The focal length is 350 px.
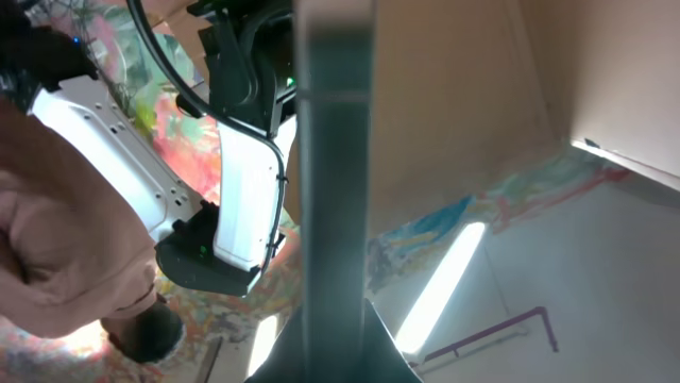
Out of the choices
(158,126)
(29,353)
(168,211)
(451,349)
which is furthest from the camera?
(29,353)

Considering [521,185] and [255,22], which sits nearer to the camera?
[255,22]

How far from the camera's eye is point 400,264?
112.71 inches

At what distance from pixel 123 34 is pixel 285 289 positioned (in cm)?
215.0

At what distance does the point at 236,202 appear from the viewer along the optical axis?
33.1cm

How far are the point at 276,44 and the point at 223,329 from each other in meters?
3.027

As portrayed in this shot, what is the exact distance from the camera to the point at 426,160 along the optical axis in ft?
3.161

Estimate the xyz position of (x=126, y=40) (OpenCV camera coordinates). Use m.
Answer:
(-1.407, -0.997, 2.244)

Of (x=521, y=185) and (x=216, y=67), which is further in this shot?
(x=521, y=185)

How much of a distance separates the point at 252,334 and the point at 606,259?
2.715 m

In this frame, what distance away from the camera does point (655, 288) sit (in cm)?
210.9

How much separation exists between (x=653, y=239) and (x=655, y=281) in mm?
305

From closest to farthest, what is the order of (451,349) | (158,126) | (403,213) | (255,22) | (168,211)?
(255,22) → (168,211) → (403,213) → (451,349) → (158,126)

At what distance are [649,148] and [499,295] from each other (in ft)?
6.784

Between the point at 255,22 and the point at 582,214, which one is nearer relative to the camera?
the point at 255,22

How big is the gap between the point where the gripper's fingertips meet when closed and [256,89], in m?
0.197

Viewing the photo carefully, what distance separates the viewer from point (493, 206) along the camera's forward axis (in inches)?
106.47

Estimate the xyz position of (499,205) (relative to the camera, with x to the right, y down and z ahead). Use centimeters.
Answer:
(125.3, 10.5, 270.3)

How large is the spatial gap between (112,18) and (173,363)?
2701 mm

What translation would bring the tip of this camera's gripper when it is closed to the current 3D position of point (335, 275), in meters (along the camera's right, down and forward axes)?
(0.000, -0.020, -0.036)

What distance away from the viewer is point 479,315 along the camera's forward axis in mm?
2448

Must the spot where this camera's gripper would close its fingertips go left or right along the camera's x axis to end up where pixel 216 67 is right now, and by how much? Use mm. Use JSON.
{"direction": "left", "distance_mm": 88}

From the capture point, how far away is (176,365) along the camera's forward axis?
295.6cm

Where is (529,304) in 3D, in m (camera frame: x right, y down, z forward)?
(1.304, 0.774, 2.360)

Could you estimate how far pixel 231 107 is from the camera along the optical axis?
0.263 metres

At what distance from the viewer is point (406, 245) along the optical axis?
2796 millimetres

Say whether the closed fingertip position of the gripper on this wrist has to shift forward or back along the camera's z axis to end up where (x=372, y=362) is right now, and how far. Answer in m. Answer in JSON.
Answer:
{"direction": "back", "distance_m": 0.033}
